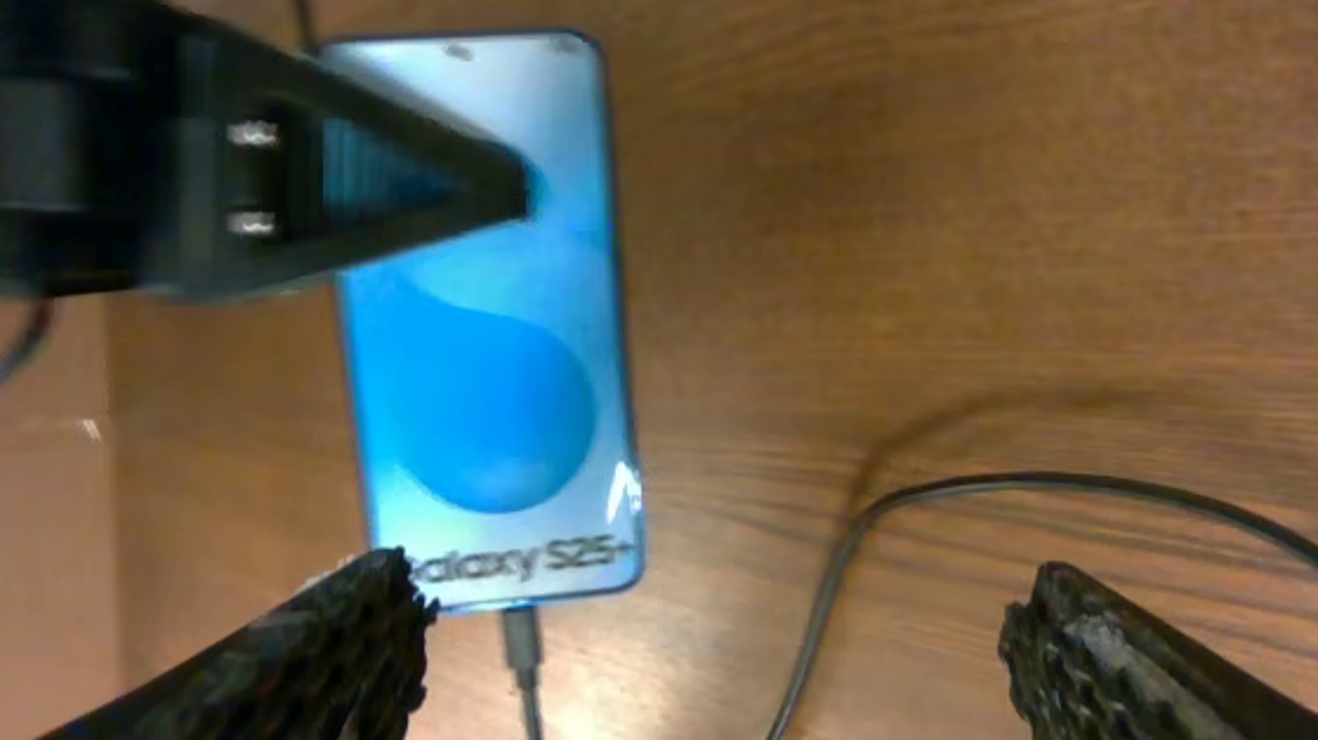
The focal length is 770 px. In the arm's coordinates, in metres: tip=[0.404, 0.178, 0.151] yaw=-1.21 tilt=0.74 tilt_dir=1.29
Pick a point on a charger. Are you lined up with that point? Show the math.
Charger: pixel (1135, 489)
Going straight down, the gripper lands at: (1048, 429)
Gap right in the picture ≈ 0.023 m
Gap up in the picture ≈ -0.014 m
Picture right, in the arm's axes = (cos(yaw), sin(yaw)) = (cos(-1.21), sin(-1.21)) = (0.353, -0.936)
Picture up, in the arm's axes = (-sin(yaw), cos(yaw)) = (0.936, 0.353)
Move = gap right · picture right + gap up · picture up = 0.023 · (0.353, -0.936) + (-0.014) · (0.936, 0.353) = (-0.005, -0.026) m
Target = tip + move = (0.404, 0.178) + (-0.005, -0.026) = (0.399, 0.152) m
Length of the move = √((-0.005)² + (-0.026)²) = 0.026 m
Lined up (within 0.02 m)? 0.026 ≥ 0.02, so no
